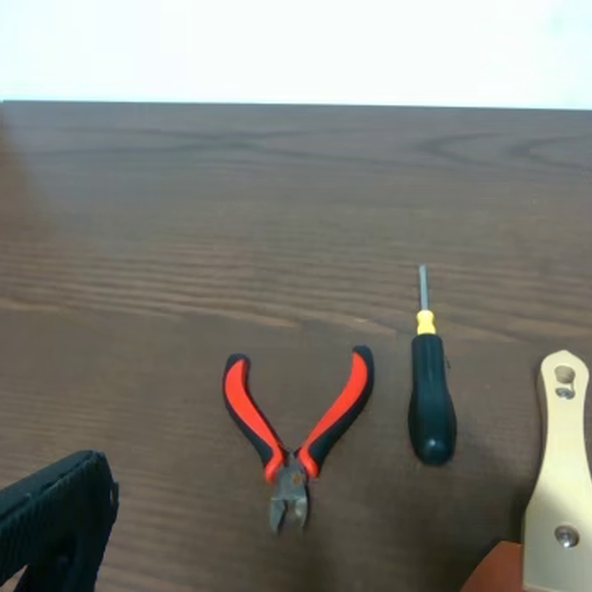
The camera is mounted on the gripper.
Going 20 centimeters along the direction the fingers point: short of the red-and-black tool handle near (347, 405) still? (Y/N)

N

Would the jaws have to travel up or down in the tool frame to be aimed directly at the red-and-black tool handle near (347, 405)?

The gripper should go down.

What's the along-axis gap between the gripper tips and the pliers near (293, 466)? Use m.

0.124 meters.

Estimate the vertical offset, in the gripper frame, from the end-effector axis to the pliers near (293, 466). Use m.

The up/down move of the end effector in its own frame that lines it up with the pliers near (293, 466) is 0.114 meters down.

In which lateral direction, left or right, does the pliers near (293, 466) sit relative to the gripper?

That's left.

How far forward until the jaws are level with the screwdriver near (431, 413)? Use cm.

Something like 14.3 centimeters.

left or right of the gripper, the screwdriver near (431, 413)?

Confirmed: right.

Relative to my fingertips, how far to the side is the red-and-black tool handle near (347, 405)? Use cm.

My estimate is 1.4 centimeters left.

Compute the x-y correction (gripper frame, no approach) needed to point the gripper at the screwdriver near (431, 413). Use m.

Move the gripper 0.028 meters right and 0.097 meters down.

